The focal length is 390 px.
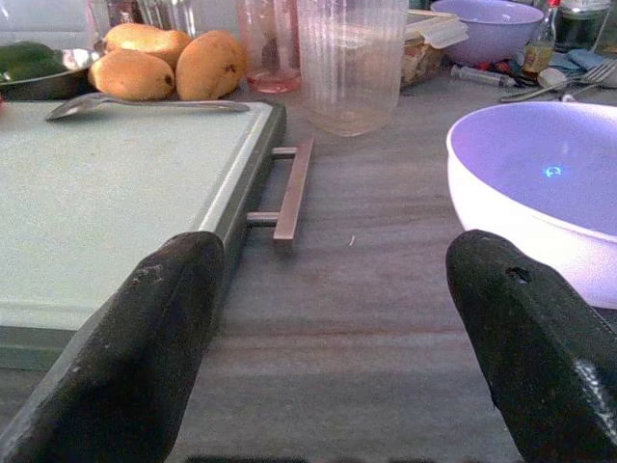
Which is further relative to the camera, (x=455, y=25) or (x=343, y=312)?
(x=455, y=25)

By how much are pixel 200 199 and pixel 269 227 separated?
0.042 metres

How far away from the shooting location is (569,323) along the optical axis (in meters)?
0.061

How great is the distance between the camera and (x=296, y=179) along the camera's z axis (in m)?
0.247

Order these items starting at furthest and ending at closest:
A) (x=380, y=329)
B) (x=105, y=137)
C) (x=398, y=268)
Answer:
(x=105, y=137) > (x=398, y=268) > (x=380, y=329)

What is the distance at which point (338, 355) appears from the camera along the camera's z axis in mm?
160

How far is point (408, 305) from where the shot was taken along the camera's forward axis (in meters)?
0.180

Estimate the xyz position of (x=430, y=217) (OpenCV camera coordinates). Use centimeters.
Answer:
(7.1, -0.8, 23.4)

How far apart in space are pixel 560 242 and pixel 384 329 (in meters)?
0.075

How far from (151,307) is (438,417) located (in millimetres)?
117

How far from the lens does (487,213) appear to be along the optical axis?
0.149 m

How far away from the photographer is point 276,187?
258mm

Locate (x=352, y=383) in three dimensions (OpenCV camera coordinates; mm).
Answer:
(16, 58, 151)

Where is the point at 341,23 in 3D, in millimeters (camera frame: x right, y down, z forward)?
(22, -152, 287)

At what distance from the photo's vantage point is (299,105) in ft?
1.299

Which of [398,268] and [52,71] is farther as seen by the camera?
[52,71]

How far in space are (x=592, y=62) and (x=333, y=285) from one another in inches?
18.44

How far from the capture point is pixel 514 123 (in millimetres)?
218

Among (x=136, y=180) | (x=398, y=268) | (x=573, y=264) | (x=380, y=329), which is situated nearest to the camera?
(x=573, y=264)

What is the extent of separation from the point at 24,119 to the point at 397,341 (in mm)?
362

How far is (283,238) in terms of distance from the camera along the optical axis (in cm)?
20.0

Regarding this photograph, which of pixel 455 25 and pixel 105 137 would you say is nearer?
pixel 105 137

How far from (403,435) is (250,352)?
2.61 inches
